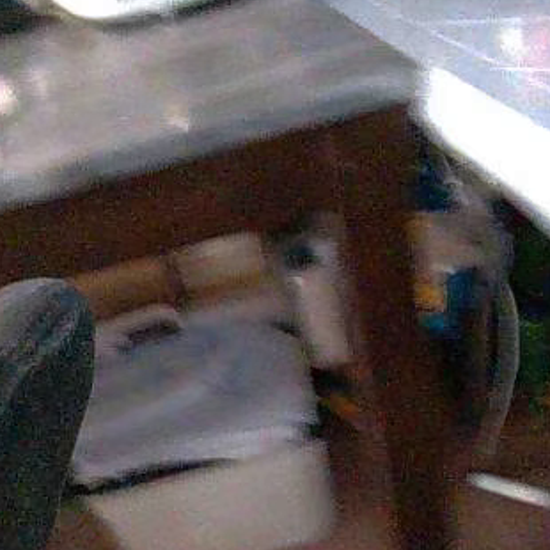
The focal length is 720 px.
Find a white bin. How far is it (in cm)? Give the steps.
Position in the image: (210, 481)
Opposite edges: (116, 542), (333, 488)
Span in the image = √((333 − 116)² + (542 − 488)²) = 224 px
True span ≈ 31.3 cm
Depth = focal length × true span ÷ span in the image = 720 × 31.3 ÷ 224 = 100.6 cm
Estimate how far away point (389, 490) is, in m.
0.701
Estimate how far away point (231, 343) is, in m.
1.029
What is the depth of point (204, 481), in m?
0.945
